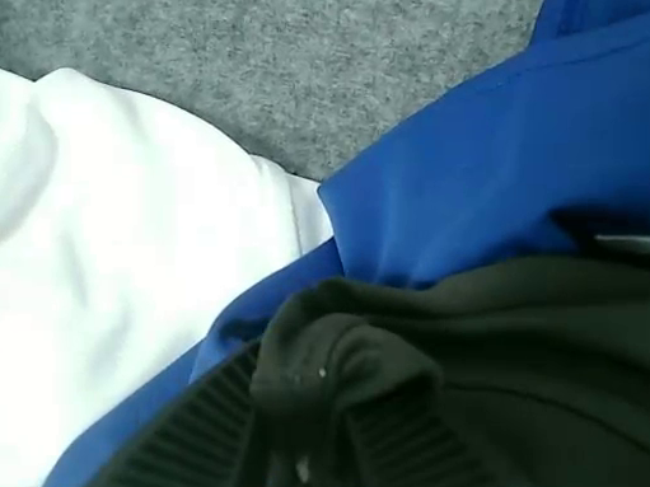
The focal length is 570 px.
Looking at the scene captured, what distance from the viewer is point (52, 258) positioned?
6.46 inches

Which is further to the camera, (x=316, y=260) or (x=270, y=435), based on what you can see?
(x=316, y=260)

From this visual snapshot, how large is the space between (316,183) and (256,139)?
27 millimetres

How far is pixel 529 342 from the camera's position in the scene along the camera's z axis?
12.6 cm

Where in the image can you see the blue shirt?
[534, 151]

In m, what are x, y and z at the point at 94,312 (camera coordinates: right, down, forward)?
(-0.063, 0.019, 0.159)

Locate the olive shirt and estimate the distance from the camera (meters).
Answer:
(534, 357), 0.126 meters

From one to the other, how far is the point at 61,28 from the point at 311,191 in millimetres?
107

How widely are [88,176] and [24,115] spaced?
27mm

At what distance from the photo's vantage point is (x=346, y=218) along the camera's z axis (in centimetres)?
13.9

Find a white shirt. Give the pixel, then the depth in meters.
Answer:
(89, 291), 0.161 meters

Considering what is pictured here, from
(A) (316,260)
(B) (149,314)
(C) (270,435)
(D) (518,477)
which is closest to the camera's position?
(D) (518,477)

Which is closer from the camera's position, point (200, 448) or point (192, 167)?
point (200, 448)

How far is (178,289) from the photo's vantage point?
0.165 meters

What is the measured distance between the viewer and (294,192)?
171 millimetres

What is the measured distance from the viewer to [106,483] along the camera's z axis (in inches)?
3.27

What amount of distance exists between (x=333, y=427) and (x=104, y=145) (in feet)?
0.379

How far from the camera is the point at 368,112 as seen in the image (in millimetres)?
183

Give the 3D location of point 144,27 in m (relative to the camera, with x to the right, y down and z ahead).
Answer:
(-0.061, -0.073, 0.196)

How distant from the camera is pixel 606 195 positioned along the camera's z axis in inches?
4.90
